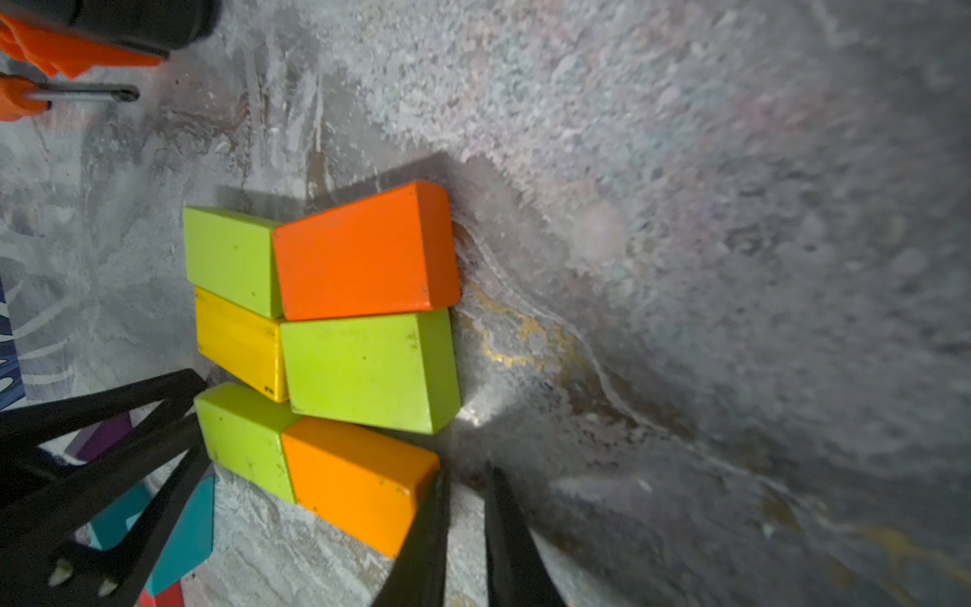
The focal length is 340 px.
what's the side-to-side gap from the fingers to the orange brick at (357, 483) 3.3 centimetres to the left.
